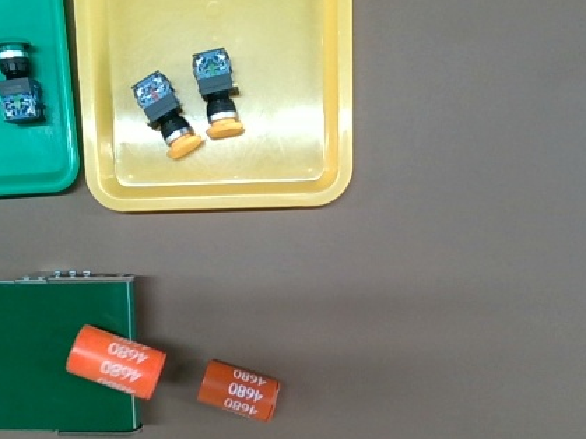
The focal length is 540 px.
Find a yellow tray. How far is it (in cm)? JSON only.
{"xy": [154, 3], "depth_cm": 53.5}
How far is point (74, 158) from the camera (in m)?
0.548
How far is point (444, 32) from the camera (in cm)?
52.4
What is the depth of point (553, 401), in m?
0.576
